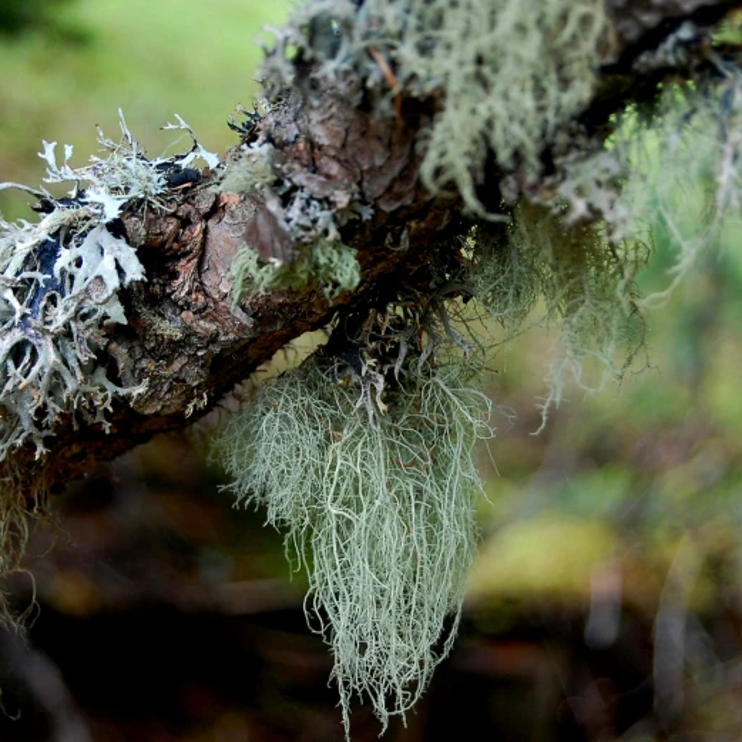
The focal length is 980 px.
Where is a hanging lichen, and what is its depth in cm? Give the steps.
Location: (369, 513)
Edge pixels: (341, 362), (406, 709)
Size in the image = √((406 − 341)² + (709 − 362)²) = 353 px
True size ≈ 10.1 cm
Distance from the camera = focal length × true size ÷ size in the image = 980 × 10.1 ÷ 353 = 28.0 cm
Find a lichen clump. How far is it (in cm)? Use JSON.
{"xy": [10, 309], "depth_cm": 25.2}
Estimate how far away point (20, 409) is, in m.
0.261
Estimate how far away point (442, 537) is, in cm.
28.3
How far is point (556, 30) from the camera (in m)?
0.186
